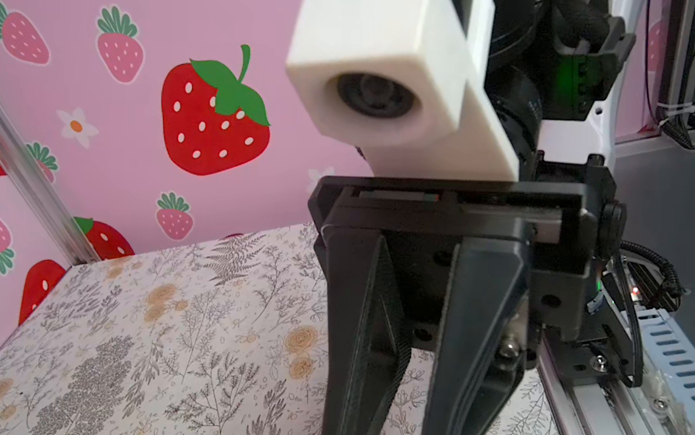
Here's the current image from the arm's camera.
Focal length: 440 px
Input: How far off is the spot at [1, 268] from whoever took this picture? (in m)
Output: 0.71 metres
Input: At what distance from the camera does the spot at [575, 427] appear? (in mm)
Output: 347 millimetres
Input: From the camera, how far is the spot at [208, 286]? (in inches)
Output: 25 inches
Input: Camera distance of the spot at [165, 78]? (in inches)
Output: 27 inches
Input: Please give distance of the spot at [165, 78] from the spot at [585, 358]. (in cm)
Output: 65 centimetres
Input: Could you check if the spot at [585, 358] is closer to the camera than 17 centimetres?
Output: no
